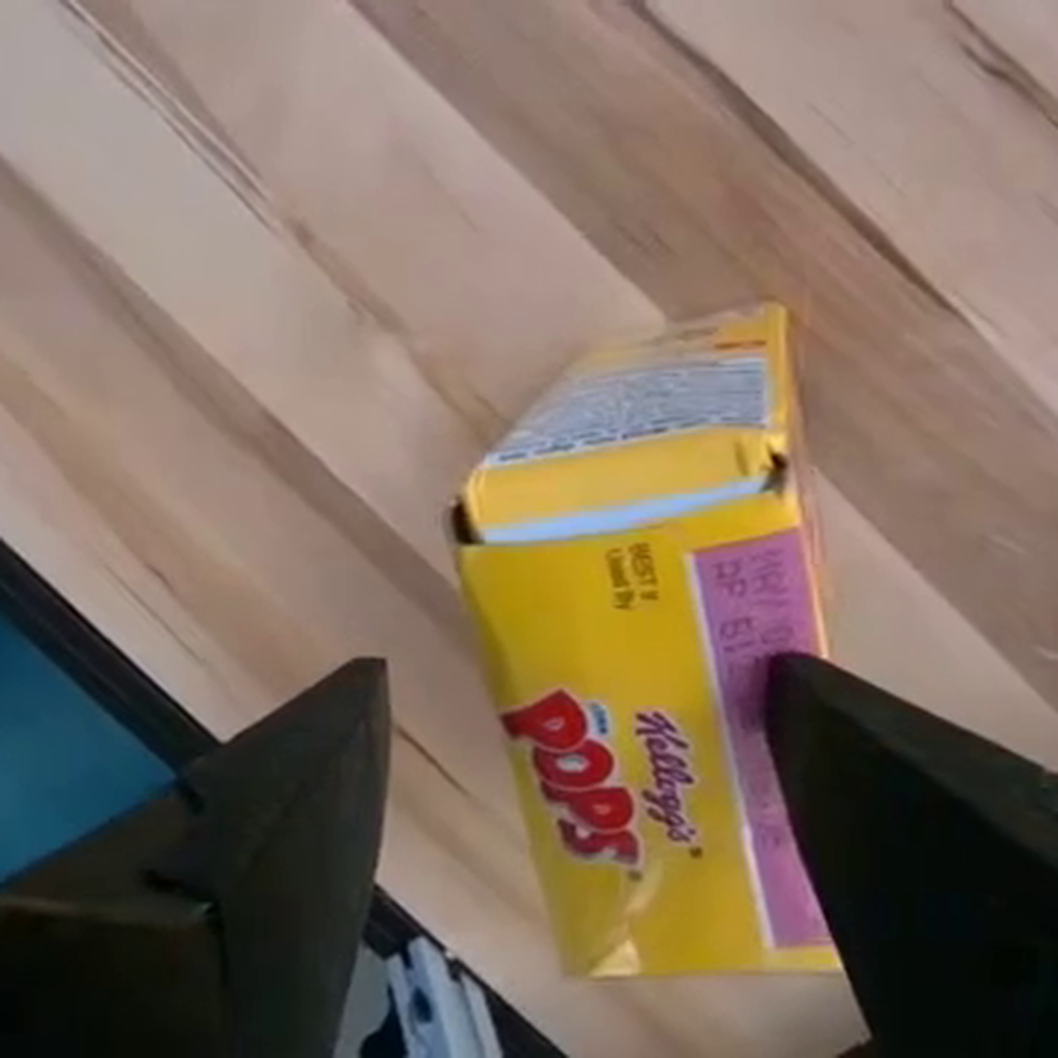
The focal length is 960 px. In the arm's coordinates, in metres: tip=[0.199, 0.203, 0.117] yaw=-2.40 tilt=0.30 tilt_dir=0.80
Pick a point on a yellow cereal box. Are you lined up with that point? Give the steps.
Yellow cereal box: at (639, 530)
Where the gripper would land: (600, 685)
Error right in the image ≈ 0.003 m
Error up in the image ≈ 0.019 m
Image right, in the arm's axes = (cos(yaw), sin(yaw)) = (cos(-2.40), sin(-2.40)) = (-0.737, -0.675)
Image up, in the arm's axes = (-sin(yaw), cos(yaw)) = (0.675, -0.737)
Move = error right × image right + error up × image up = 0.003 × (-0.737, -0.675) + 0.019 × (0.675, -0.737) = (0.011, -0.016) m
Target = tip + move = (0.199, 0.203) + (0.011, -0.016) = (0.210, 0.187) m
Length of the move = √(0.011² + (-0.016)²) = 0.019 m
Lined up (within 0.02 m)? 0.019 < 0.02, so yes
